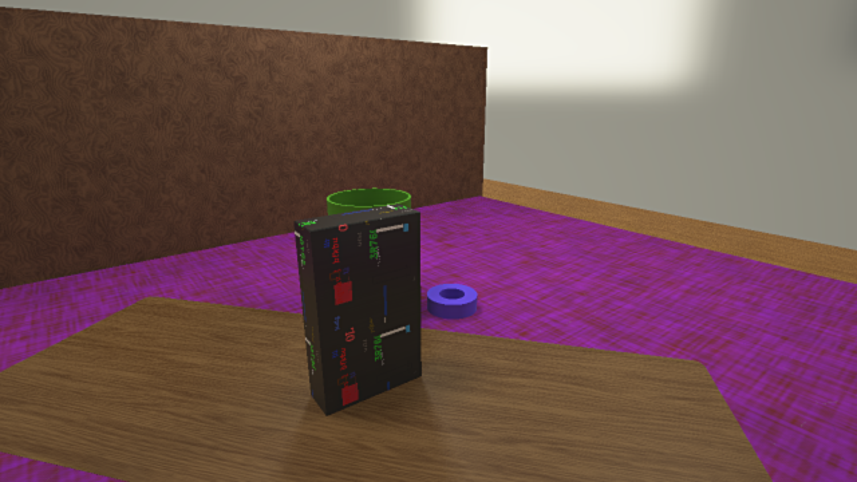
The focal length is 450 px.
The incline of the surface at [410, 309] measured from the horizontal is 90 deg.
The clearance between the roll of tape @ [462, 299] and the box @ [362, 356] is 10 centimeters.
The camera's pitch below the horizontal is 18 deg.
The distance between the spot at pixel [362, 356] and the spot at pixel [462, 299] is 19 centimeters.
